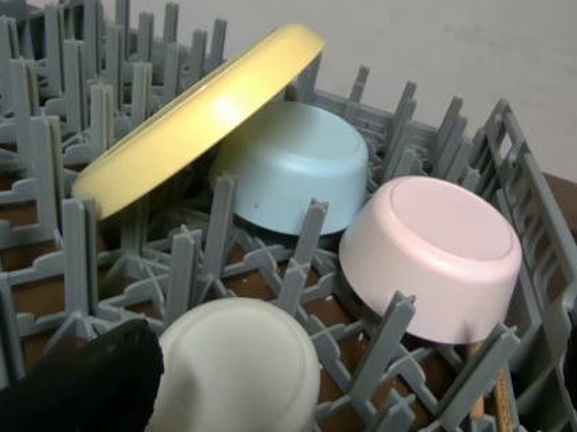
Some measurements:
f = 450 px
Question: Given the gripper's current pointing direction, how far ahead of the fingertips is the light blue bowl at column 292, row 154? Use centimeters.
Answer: 19.3 cm

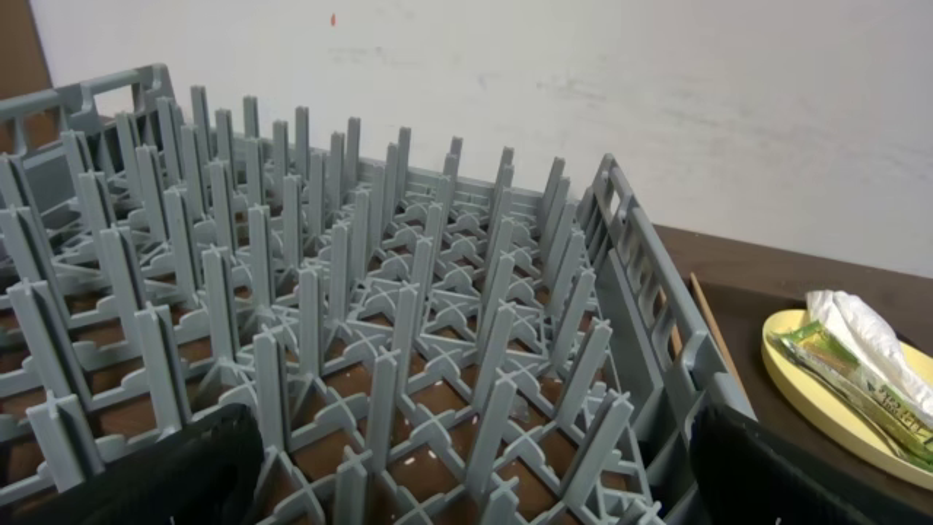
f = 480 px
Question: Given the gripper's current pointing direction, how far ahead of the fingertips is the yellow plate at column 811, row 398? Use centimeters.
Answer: 19.9 cm

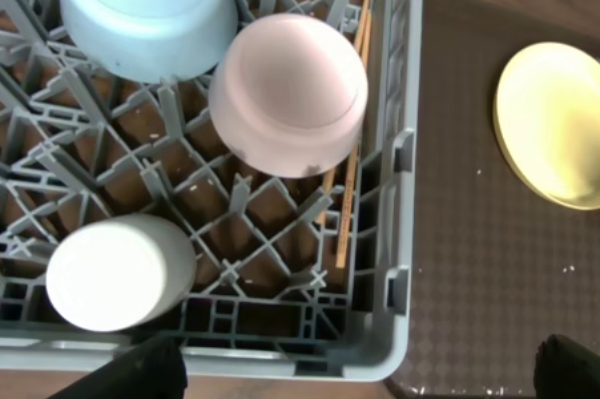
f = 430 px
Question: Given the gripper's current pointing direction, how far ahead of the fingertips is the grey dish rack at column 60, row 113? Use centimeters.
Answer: 24.1 cm

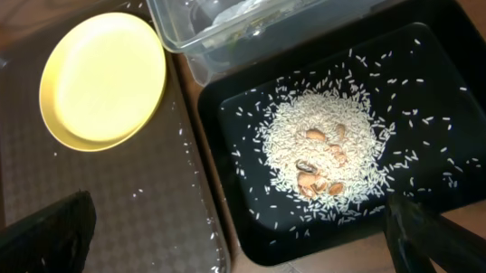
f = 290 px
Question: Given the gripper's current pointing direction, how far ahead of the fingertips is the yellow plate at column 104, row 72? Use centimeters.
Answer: 30.3 cm

